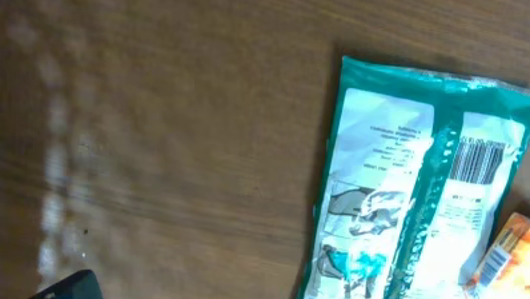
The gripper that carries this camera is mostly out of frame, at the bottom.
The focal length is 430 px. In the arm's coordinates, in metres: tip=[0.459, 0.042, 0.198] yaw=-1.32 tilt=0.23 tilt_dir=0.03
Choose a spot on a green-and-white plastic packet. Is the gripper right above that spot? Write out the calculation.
Green-and-white plastic packet: at (430, 130)
Where the gripper would land: (307, 122)
Error right in the image ≈ 0.080 m
Error up in the image ≈ -0.002 m
Image right, in the arm's axes = (cos(yaw), sin(yaw)) = (cos(-1.32), sin(-1.32)) = (0.248, -0.969)
Image up, in the arm's axes = (-sin(yaw), cos(yaw)) = (0.969, 0.248)
Move = error right × image right + error up × image up = 0.080 × (0.248, -0.969) + (-0.002) × (0.969, 0.248) = (0.018, -0.078) m
Target = tip + move = (0.459, 0.042) + (0.018, -0.078) = (0.477, -0.036) m
Distance to move = √(0.018² + (-0.078)²) = 0.080 m
Lined up (within 0.02 m)? 0.080 ≥ 0.02, so no
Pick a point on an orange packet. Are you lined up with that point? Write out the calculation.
Orange packet: at (528, 259)
Where the gripper would land: (307, 122)
Error right in the image ≈ 0.151 m
Error up in the image ≈ -0.090 m
Image right, in the arm's axes = (cos(yaw), sin(yaw)) = (cos(-1.32), sin(-1.32)) = (0.248, -0.969)
Image up, in the arm's axes = (-sin(yaw), cos(yaw)) = (0.969, 0.248)
Move = error right × image right + error up × image up = 0.151 × (0.248, -0.969) + (-0.090) × (0.969, 0.248) = (-0.050, -0.169) m
Target = tip + move = (0.459, 0.042) + (-0.050, -0.169) = (0.409, -0.127) m
Distance to move = √((-0.050)² + (-0.169)²) = 0.176 m
Lined up (within 0.02 m)? 0.176 ≥ 0.02, so no
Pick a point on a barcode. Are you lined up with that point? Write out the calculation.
Barcode: at (477, 160)
Where the gripper would land: (307, 122)
Error right in the image ≈ 0.114 m
Error up in the image ≈ -0.023 m
Image right, in the arm's axes = (cos(yaw), sin(yaw)) = (cos(-1.32), sin(-1.32)) = (0.248, -0.969)
Image up, in the arm's axes = (-sin(yaw), cos(yaw)) = (0.969, 0.248)
Move = error right × image right + error up × image up = 0.114 × (0.248, -0.969) + (-0.023) × (0.969, 0.248) = (0.006, -0.116) m
Target = tip + move = (0.459, 0.042) + (0.006, -0.116) = (0.465, -0.074) m
Distance to move = √(0.006² + (-0.116)²) = 0.116 m
Lined up (within 0.02 m)? 0.116 ≥ 0.02, so no
